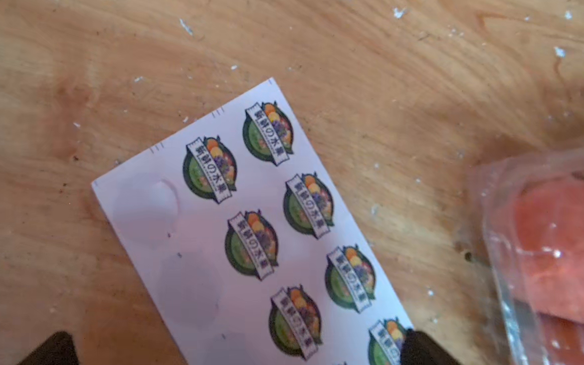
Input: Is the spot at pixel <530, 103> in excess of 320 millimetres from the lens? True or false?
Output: False
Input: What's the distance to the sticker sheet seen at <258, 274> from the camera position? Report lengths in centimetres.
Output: 12.1 centimetres
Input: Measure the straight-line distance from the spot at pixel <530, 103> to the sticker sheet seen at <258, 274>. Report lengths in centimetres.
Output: 13.6 centimetres
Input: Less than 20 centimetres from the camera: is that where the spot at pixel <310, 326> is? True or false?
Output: True
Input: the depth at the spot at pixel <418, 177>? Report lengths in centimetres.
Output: 14.4 centimetres
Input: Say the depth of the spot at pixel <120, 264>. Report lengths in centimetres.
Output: 10.6 centimetres
